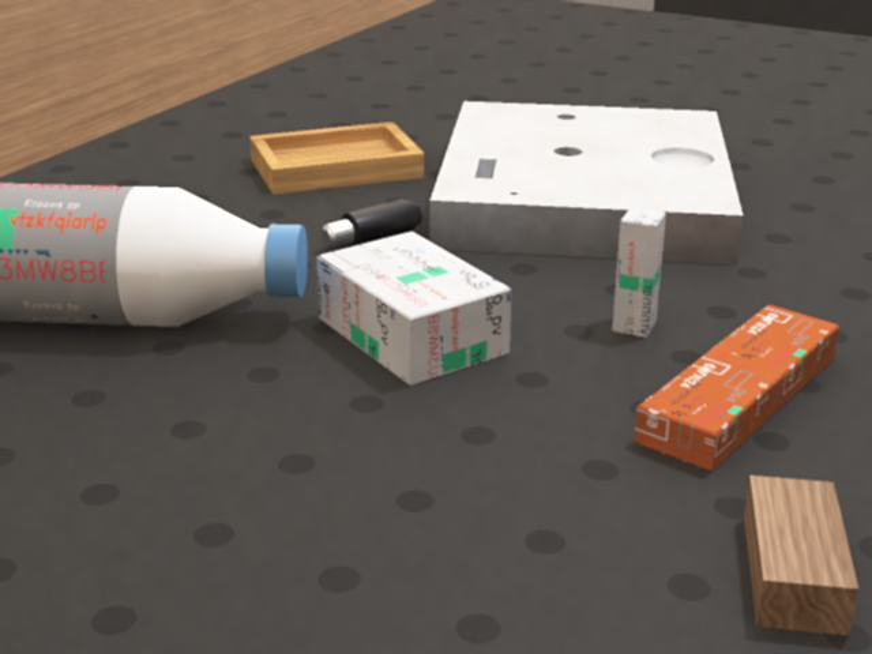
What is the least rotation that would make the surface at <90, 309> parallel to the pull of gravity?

27°.

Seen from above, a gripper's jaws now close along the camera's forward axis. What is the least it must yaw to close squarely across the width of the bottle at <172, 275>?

4°.

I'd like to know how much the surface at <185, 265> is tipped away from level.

74°.

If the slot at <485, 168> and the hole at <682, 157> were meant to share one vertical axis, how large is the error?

10.4 centimetres.

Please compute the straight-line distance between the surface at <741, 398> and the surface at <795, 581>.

10.5 centimetres.

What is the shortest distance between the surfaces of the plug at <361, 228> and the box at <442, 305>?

5.0 centimetres.

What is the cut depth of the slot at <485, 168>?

0.8 centimetres.

